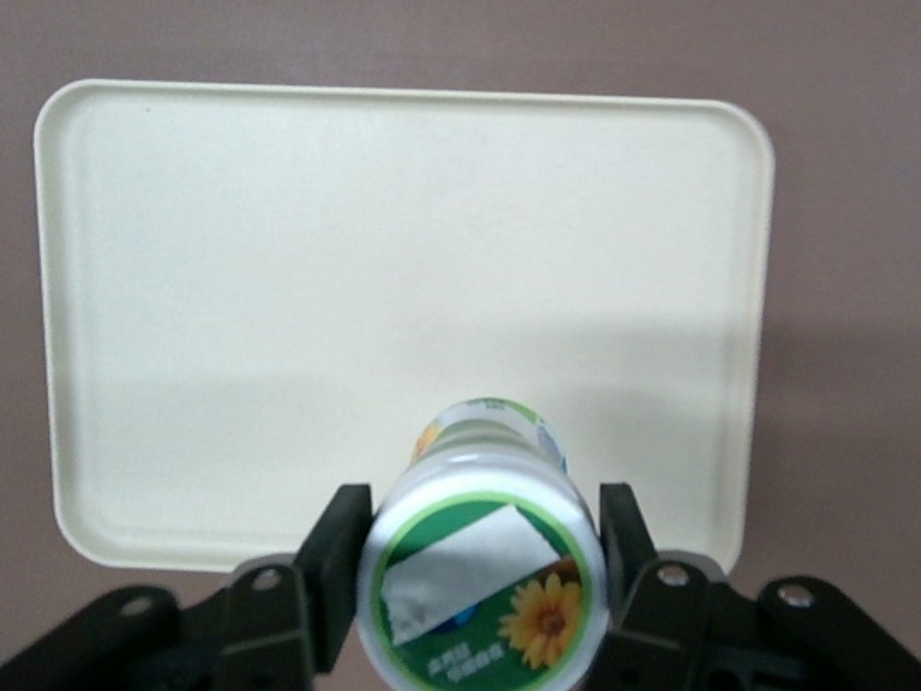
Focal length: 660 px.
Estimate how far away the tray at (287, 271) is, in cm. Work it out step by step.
Real size: about 38.8 cm
Opposite edges: (46, 321), (757, 344)
Size in the image = sqrt((757 - 46)^2 + (344 - 321)^2) = 711 px
Distance from the camera = focal length * real size / size in the image = 660 * 38.8 / 711 = 36.0 cm
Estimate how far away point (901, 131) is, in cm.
34.5
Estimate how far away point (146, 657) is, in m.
0.094
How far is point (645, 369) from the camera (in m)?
0.361
